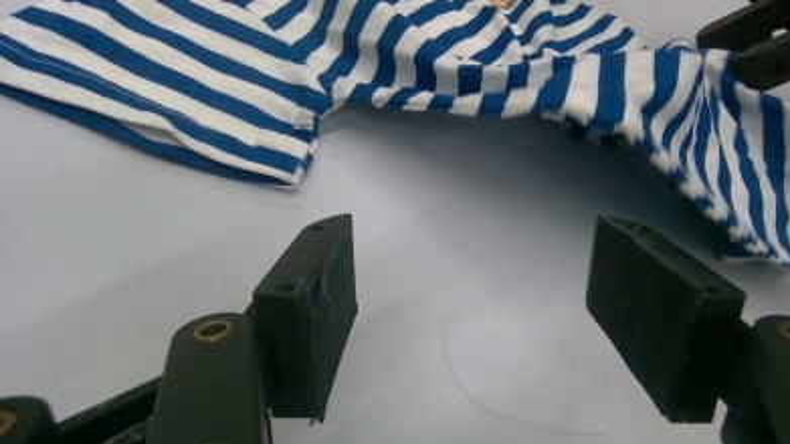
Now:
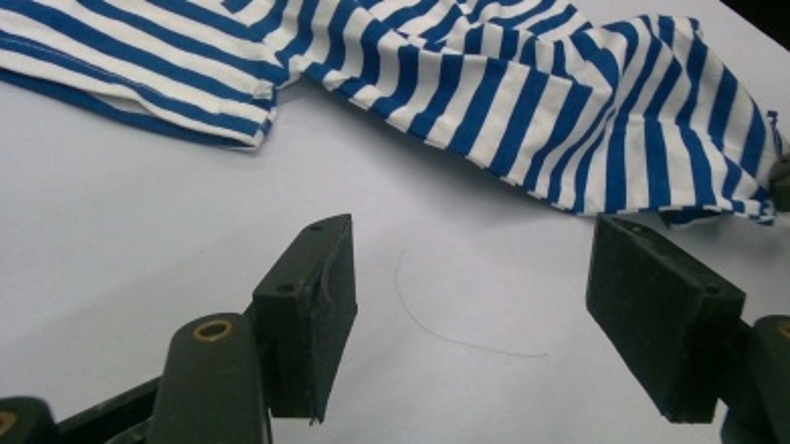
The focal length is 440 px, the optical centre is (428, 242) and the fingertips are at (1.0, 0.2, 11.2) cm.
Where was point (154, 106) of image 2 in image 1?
[188, 137]
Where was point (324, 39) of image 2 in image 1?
[371, 56]
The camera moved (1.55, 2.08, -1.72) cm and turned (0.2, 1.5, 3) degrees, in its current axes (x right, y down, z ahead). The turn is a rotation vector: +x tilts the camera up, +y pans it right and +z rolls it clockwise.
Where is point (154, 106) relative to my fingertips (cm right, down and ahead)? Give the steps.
Match in image 1: (188, 137)
Lens distortion: small
With the camera's turn undone = (188, 137) rotated by (-0.2, -1.5, -3) degrees = (168, 150)
Parallax in y = 150 - 106 = 44 px
Pixels from centre = 150 - 242 = -92 px
Depth = (focal length * move down - pixels from centre * move ahead) / parallax = (440 * 2.08 - (-92) * (-1.72)) / 44 = (915.2 - 158.24) / 44 = 756.96 / 44 = 17.2 cm
Right of the camera = (x - centre x) * depth / focal length = (154 - 428) * 17.2 / 440 = -10.7 cm
Down from the camera = (y - centre y) * depth / focal length = (106 - 242) * 17.2 / 440 = -5.3 cm
Offset = (right, down, depth) - fingertips = (-10.7, -5.3, 17.2) - (1.0, 0.2, 11.2) = (-11.7, -5.5, 6.0) cm
Between the fingers? no
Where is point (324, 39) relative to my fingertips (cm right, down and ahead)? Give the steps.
Match in image 1: (371, 56)
Lens distortion: small
With the camera's turn undone = (371, 56) rotated by (-0.2, -1.5, -3) degrees = (350, 61)
Parallax in x = 350 - 324 = 26 px
Pixels from centre = 350 - 428 = -78 px
Depth = (focal length * move right - pixels from centre * move ahead) / parallax = (440 * 1.55 - (-78) * (-1.72)) / 26 = (682 - 134.16) / 26 = 547.84 / 26 = 21.1 cm
Right of the camera = (x - centre x) * depth / focal length = (324 - 428) * 21.1 / 440 = -5.0 cm
Down from the camera = (y - centre y) * depth / focal length = (39 - 242) * 21.1 / 440 = -9.7 cm
Offset = (right, down, depth) - fingertips = (-5.0, -9.7, 21.1) - (1.0, 0.2, 11.2) = (-6.0, -9.9, 9.9) cm
Between the fingers? no
